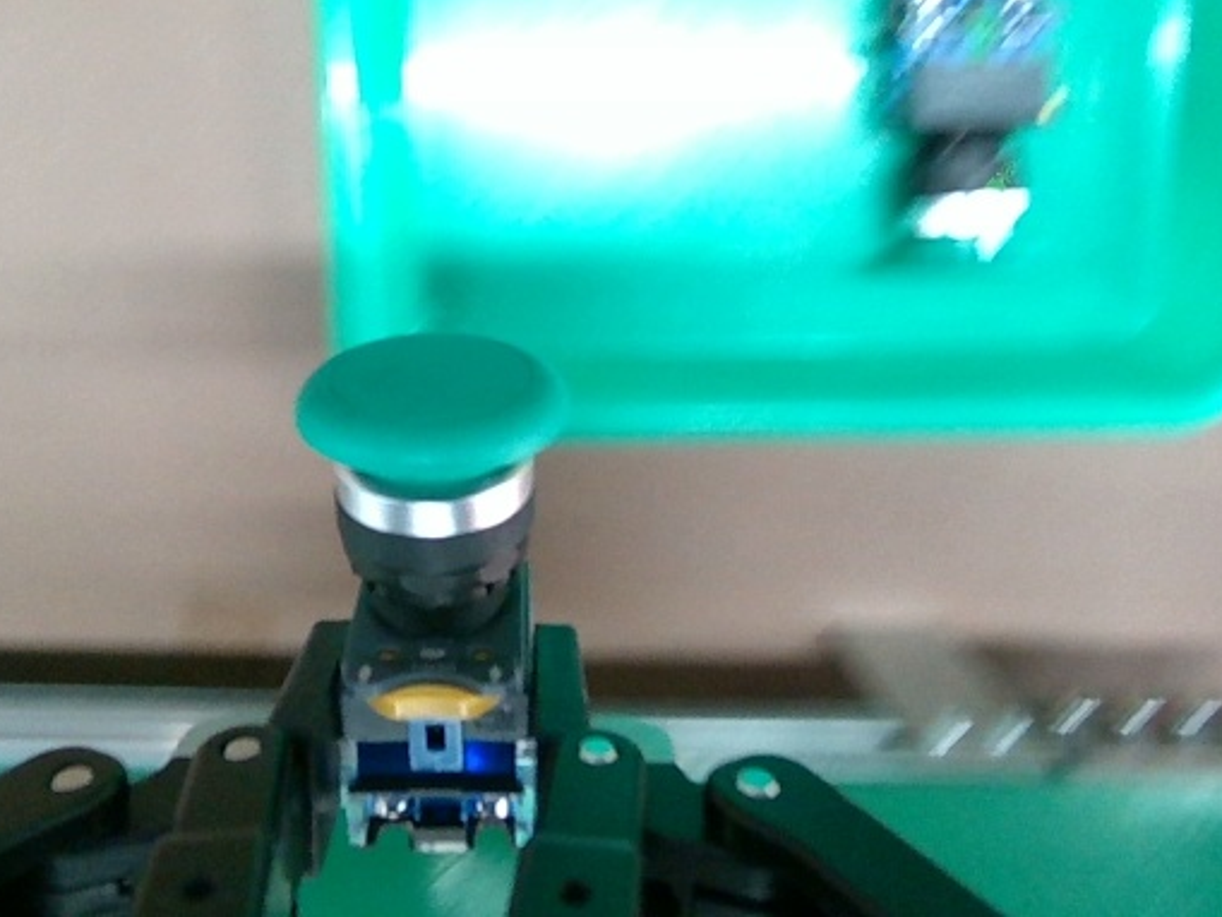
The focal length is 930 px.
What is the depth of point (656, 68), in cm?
25.8
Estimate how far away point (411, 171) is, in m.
0.264
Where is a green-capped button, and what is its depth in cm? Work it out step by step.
Pixel: (426, 414)
Endpoints: (296, 415), (562, 415)
Size in pixels = 562 − 296 = 266 px
Real size ≈ 3.5 cm
Depth = focal length × real size ÷ size in pixels = 930 × 3.5 ÷ 266 = 12.2 cm
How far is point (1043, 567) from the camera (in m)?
0.277
